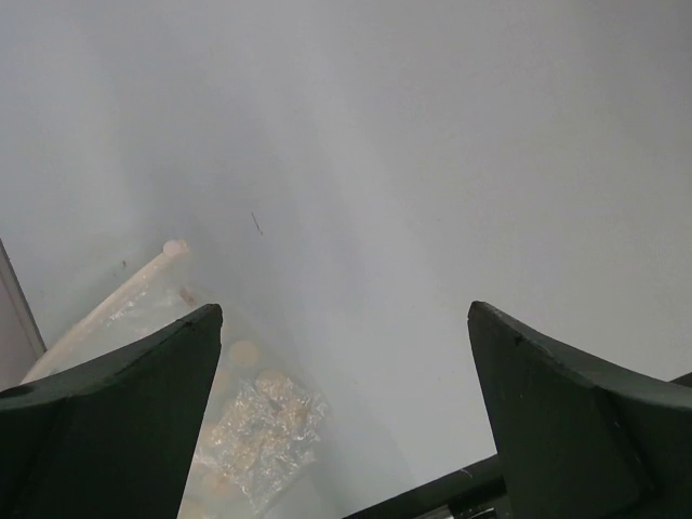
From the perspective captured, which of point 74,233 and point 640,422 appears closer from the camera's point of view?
point 640,422

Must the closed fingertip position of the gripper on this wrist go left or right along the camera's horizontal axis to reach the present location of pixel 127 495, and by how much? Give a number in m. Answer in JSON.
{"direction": "left", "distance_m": 0.043}

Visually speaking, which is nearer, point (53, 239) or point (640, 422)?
point (640, 422)

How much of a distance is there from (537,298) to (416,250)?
13.5cm

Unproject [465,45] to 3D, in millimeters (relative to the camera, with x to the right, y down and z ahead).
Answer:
(121, -211, 429)

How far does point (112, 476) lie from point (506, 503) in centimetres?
46.4

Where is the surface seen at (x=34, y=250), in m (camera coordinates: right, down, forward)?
(-0.305, -0.005, 0.421)

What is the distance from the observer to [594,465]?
0.075 metres

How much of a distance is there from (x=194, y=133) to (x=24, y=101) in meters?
0.167

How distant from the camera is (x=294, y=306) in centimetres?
42.7

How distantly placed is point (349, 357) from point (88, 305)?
0.264 metres

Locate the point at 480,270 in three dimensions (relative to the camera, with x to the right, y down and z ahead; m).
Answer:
(0.138, 0.015, 0.433)

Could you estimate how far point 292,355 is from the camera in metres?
0.428

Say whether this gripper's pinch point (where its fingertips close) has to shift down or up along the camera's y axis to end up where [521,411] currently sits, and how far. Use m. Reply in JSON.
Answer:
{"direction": "down", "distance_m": 0.021}

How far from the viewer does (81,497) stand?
0.076 meters

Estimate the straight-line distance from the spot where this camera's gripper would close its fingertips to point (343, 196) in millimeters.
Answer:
288

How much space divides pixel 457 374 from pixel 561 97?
30.1cm

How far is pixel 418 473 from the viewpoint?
436 mm

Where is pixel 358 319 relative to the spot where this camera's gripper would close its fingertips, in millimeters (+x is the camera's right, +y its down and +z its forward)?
(15, 46, 281)

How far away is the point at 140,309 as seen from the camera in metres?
0.424

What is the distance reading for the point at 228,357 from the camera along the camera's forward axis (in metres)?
0.425

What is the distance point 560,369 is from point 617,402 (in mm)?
20

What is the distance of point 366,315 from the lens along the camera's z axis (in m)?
0.431

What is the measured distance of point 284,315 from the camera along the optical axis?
0.427 meters

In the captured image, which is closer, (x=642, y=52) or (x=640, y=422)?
(x=640, y=422)
